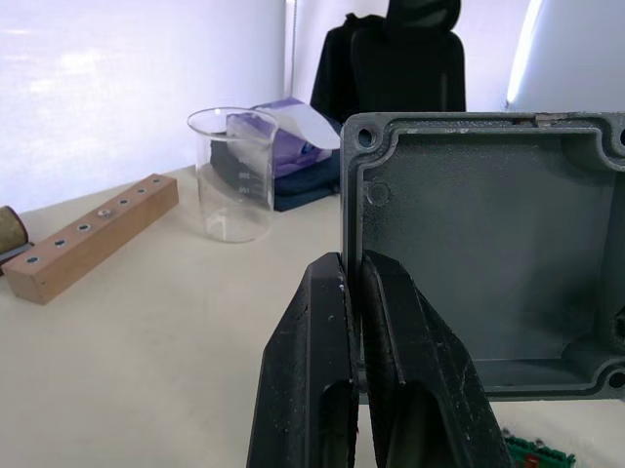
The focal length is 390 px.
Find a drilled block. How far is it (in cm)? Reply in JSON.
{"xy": [88, 237], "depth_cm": 36.6}
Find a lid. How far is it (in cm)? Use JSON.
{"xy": [488, 245], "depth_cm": 10.7}
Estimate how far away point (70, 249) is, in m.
0.35
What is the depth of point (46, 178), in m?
0.64
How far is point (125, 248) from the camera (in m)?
0.41
